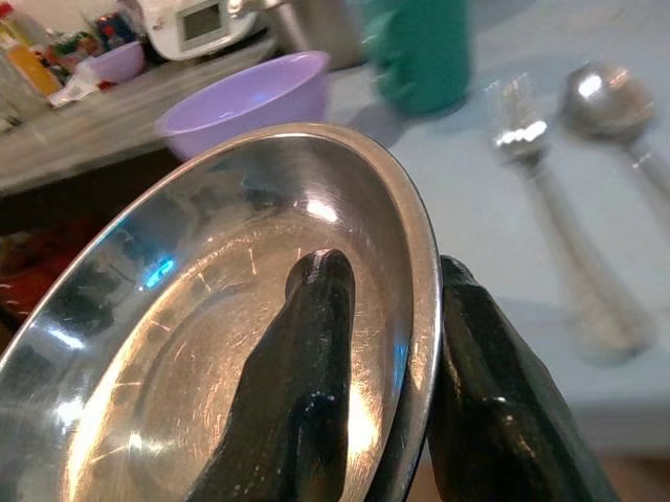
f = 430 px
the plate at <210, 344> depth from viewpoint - 15.9 cm
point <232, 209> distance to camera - 18.2 cm
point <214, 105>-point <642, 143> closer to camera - point <642, 143>
